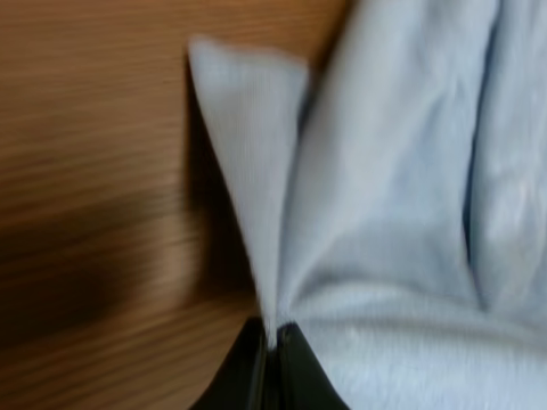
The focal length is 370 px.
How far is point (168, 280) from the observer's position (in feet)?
0.408

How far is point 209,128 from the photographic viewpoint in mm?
135

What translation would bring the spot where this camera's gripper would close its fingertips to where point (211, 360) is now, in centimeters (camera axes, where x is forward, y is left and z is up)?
(3.2, 2.1, -2.0)

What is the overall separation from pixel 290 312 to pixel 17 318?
0.288 ft

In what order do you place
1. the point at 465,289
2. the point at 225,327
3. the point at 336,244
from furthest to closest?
1. the point at 465,289
2. the point at 336,244
3. the point at 225,327

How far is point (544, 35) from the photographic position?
0.673ft

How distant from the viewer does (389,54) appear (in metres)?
0.168

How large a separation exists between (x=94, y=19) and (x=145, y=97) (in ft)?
0.098

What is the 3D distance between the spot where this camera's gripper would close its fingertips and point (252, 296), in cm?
4.1

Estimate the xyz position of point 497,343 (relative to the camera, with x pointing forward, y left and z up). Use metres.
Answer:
(0.176, -0.108, -0.067)

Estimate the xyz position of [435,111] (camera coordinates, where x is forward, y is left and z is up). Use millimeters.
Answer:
(176, -77, 45)

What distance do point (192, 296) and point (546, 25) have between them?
9.37 inches

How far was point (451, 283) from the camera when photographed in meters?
0.171

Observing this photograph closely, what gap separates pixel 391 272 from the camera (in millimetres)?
159

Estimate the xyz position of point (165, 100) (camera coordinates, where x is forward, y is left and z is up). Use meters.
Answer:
(0.129, 0.038, 0.036)

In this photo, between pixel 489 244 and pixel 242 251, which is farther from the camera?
pixel 489 244

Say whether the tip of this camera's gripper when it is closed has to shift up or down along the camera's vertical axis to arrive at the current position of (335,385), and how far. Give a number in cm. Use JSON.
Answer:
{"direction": "down", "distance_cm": 3.7}

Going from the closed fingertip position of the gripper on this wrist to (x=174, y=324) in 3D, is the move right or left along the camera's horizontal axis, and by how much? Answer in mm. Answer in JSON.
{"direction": "left", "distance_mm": 32}

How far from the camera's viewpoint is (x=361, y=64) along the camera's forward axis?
16.1cm

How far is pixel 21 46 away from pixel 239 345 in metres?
0.113

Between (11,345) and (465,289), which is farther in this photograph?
(465,289)

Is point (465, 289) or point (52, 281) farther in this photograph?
point (465, 289)

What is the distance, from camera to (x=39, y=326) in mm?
110

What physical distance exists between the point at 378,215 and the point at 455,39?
0.327ft

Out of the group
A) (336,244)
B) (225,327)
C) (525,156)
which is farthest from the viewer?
(525,156)

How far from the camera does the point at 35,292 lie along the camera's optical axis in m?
0.110

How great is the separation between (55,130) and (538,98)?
0.234 m
